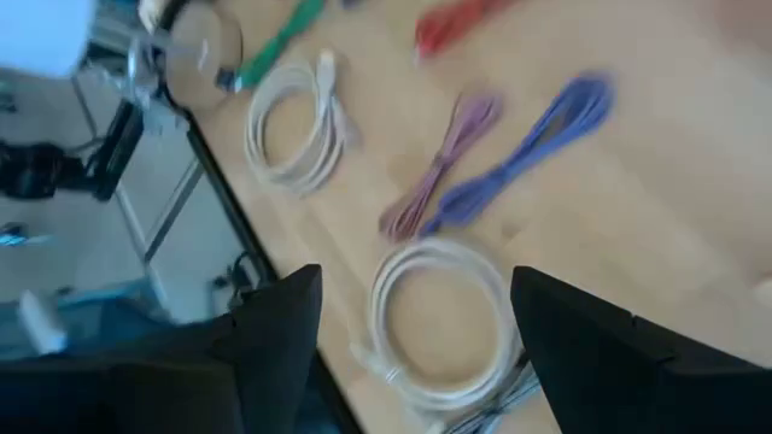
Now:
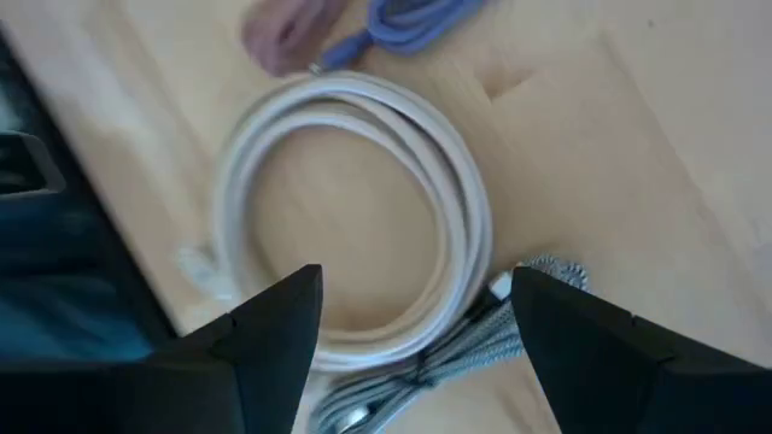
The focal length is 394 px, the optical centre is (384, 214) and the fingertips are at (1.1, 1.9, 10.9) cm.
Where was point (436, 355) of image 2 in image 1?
[503, 391]
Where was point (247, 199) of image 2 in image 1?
[386, 310]
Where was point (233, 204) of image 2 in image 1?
[380, 312]
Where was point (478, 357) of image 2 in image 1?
[527, 389]
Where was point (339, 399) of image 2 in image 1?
[452, 431]
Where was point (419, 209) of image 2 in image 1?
[481, 303]
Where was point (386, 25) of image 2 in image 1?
[447, 213]
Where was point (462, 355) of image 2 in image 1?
[518, 389]
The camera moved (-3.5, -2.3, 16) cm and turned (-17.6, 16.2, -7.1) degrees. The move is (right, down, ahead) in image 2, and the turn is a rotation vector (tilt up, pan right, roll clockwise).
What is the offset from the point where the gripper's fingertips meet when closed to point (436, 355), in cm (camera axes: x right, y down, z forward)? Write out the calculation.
Match in image 1: (503, 391)
Lens distortion: small
With the camera's turn undone = (503, 391) rotated by (17.6, -16.2, 7.1) degrees = (370, 261)
Parallax in y = 261 - 355 = -94 px
Pixels from centre = 261 - 214 = 47 px
Depth = (focal length * move down - pixels from centre * move ahead) / parallax = (394 * (-2.3) - 47 * 16) / (-94) = (-906.2 - 752) / (-94) = -1658.2 / (-94) = 17.6 cm
Right of the camera = (x - centre x) * depth / focal length = (436 - 384) * 17.6 / 394 = 2.3 cm
Down from the camera = (y - centre y) * depth / focal length = (355 - 214) * 17.6 / 394 = 6.3 cm
Offset = (right, down, depth) - fingertips = (2.3, 6.3, 17.6) - (1.1, 1.9, 10.9) = (1.2, 4.4, 6.7) cm
If I closed now, would that point be between the fingertips? no
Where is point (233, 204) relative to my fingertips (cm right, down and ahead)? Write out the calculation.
Match in image 1: (380, 312)
Lens distortion: small
With the camera's turn undone = (380, 312) rotated by (17.6, -16.2, 7.1) degrees = (261, 182)
Parallax in x = 261 - 233 = 28 px
Pixels from centre = 261 - 384 = -123 px
Depth = (focal length * move right - pixels from centre * move ahead) / parallax = (394 * (-3.5) - (-123) * 16) / 28 = (-1379 - (-1968)) / 28 = 589 / 28 = 21.0 cm
Right of the camera = (x - centre x) * depth / focal length = (233 - 384) * 21.0 / 394 = -8.0 cm
Down from the camera = (y - centre y) * depth / focal length = (204 - 214) * 21.0 / 394 = -0.5 cm
Offset = (right, down, depth) - fingertips = (-8.0, -0.5, 21.0) - (1.1, 1.9, 10.9) = (-9.1, -2.4, 10.1) cm
If I closed now, would that point be between the fingertips? no
